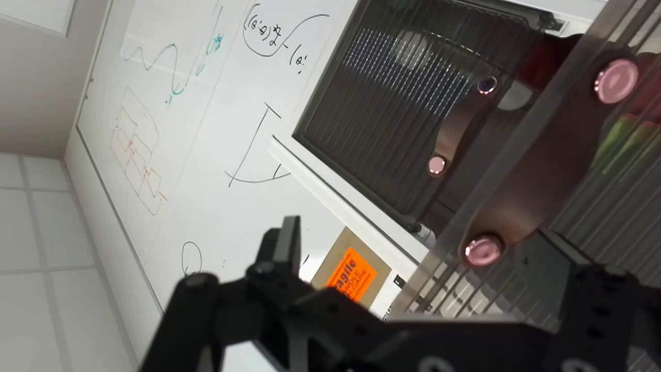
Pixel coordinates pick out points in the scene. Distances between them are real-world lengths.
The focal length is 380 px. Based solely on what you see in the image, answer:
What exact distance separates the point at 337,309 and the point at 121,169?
168.1cm

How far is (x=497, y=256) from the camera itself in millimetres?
144

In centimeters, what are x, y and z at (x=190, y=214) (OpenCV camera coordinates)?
(-42.3, 8.6, 114.8)

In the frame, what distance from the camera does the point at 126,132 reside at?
5.018 feet

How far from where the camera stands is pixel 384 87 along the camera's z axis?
0.374m

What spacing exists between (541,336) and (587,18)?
0.830 ft

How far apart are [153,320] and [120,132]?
795 millimetres

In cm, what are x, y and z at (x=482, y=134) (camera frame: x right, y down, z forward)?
(12.7, -4.4, 31.7)

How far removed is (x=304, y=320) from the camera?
0.296 ft

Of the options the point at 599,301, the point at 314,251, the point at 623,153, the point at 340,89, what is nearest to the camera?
the point at 599,301

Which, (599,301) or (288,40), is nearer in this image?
(599,301)

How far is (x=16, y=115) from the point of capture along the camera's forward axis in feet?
6.100

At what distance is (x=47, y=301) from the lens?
4.450 feet

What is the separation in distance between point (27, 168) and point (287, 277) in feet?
7.683

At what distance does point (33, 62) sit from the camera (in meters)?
1.773

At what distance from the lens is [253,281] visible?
110 mm

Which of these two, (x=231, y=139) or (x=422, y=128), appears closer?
(x=422, y=128)

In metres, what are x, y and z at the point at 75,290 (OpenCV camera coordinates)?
(-0.970, 0.397, 1.444)

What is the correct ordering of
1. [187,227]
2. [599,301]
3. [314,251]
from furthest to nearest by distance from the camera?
[187,227] > [314,251] > [599,301]

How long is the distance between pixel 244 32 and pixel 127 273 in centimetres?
98.7

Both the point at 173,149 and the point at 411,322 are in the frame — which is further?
the point at 173,149

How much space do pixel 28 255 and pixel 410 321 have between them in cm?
185.1

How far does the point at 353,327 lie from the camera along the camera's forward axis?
0.085 m
